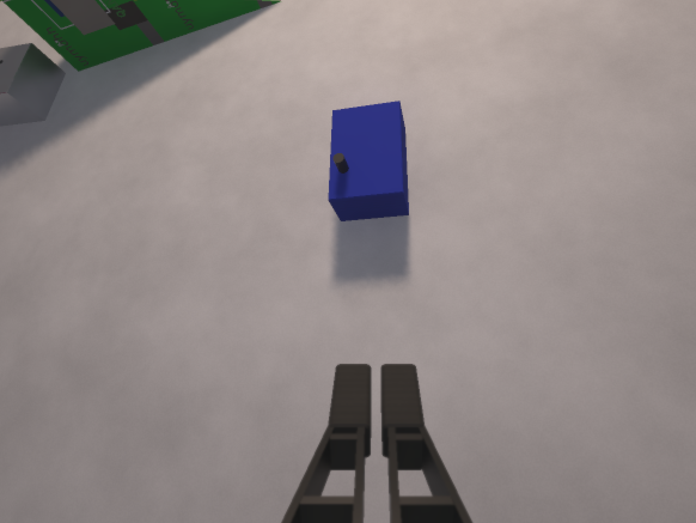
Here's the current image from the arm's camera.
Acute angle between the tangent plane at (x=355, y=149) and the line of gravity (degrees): 90
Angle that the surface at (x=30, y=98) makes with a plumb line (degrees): 0
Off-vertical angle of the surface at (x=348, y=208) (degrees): 0
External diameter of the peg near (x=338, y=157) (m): 0.006
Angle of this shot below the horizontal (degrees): 65
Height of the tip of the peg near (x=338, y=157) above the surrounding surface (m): 0.011
